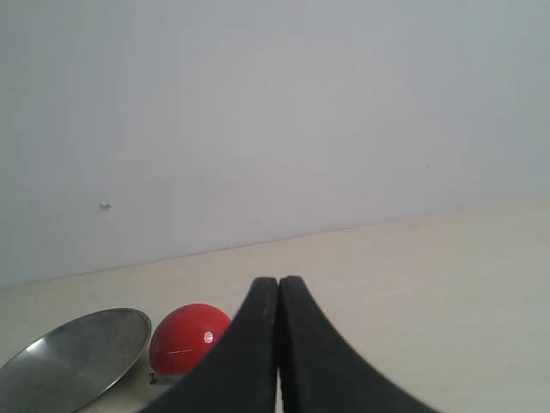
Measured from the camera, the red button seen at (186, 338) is 42 centimeters away.
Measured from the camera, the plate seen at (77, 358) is 52 centimeters away.
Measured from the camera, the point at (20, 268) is 83 centimeters away.
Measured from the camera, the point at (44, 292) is 76 centimeters away.
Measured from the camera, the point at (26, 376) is 51 centimeters away.
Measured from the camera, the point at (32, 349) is 56 centimeters away.
